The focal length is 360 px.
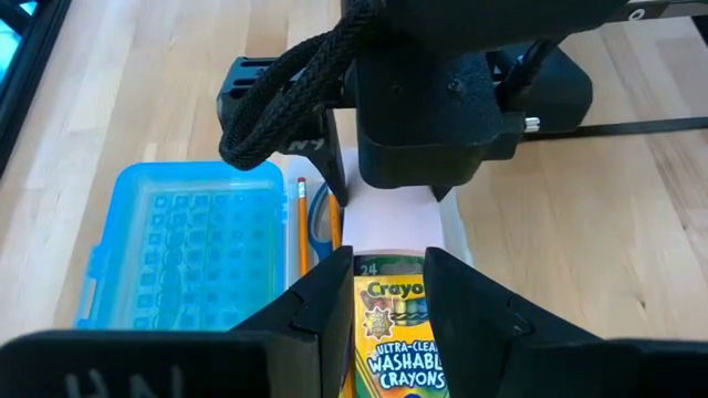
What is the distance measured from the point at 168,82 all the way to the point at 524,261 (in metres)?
0.40

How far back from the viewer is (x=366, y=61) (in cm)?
13.3

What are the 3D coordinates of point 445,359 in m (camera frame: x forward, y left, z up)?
(0.088, -0.022, -0.039)

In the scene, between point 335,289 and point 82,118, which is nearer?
point 335,289

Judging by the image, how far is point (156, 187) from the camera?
309 mm

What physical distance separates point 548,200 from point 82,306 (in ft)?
1.21

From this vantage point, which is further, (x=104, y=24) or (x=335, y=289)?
(x=104, y=24)

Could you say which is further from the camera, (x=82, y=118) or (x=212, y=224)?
(x=82, y=118)

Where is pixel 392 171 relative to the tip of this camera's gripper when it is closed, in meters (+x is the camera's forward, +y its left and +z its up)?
(0.026, -0.003, 0.031)

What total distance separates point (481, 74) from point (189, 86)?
35.3 cm

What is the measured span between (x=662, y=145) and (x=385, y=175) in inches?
12.36

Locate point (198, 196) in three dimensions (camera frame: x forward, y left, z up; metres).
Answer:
(0.318, 0.141, 0.006)

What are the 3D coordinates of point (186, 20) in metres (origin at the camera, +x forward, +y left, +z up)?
(0.429, 0.206, 0.221)

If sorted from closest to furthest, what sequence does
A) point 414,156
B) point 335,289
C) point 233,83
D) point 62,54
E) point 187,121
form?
point 335,289 → point 414,156 → point 233,83 → point 187,121 → point 62,54

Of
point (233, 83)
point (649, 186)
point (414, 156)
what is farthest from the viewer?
point (649, 186)

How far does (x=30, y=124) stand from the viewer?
1.258 ft

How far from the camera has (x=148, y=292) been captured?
0.28m

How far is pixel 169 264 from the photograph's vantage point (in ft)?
0.96

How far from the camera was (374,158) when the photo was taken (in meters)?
0.13

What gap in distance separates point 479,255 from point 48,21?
560 millimetres

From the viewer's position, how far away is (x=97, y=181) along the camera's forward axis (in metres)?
0.35

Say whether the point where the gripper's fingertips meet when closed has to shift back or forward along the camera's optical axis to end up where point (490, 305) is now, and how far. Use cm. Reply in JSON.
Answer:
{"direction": "back", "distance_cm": 4.1}

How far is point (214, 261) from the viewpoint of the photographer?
29.6 cm

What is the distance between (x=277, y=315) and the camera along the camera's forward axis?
65 millimetres

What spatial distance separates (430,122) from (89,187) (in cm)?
36.3

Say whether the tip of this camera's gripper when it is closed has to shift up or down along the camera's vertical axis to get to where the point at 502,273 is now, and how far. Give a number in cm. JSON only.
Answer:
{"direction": "down", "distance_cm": 3.7}

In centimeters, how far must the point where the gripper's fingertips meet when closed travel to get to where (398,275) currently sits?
14.8
